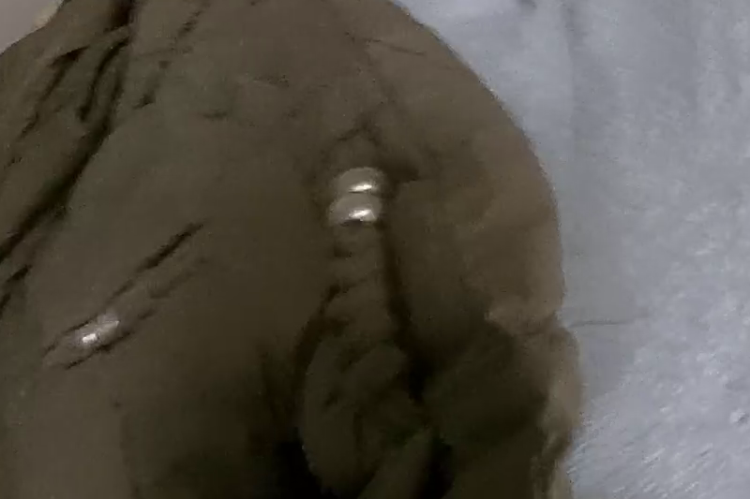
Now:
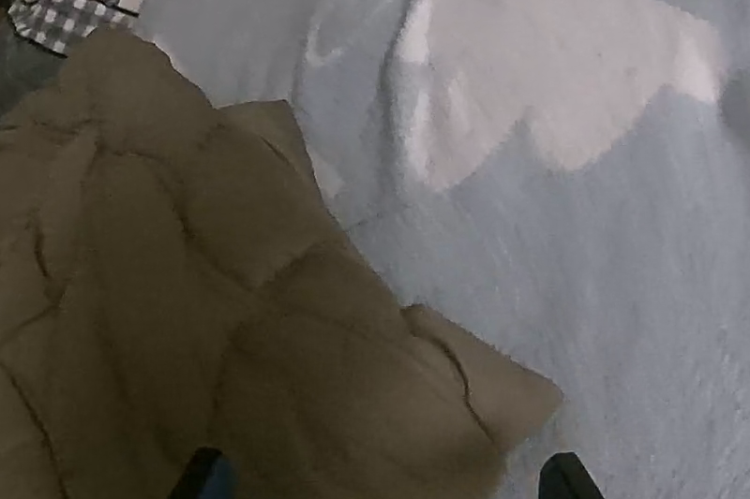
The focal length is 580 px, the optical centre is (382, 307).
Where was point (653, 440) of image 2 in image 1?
out of view
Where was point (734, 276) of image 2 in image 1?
out of view
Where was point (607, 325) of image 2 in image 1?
out of view
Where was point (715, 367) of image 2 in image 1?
out of view
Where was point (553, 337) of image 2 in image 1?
out of view
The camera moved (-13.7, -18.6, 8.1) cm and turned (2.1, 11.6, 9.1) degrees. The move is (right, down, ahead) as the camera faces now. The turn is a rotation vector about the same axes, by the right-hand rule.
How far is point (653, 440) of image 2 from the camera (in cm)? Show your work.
Same point in image 1: out of view, so can't triangulate
Depth by eye: about 14.1 cm
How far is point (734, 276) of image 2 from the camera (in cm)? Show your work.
Same point in image 1: out of view, so can't triangulate
Depth by eye: about 14.0 cm
